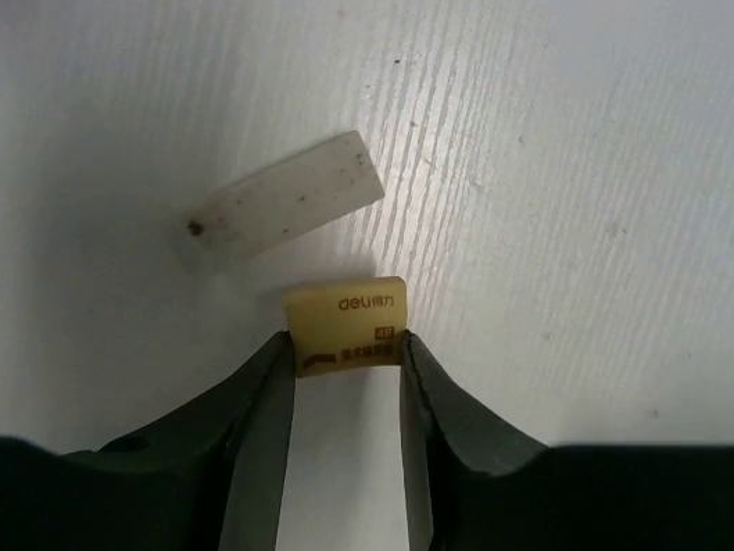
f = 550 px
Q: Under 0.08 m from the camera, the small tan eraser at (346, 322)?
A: No.
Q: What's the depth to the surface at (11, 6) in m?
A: 0.140
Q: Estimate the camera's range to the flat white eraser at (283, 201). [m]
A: 0.150
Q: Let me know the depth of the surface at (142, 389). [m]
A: 0.164
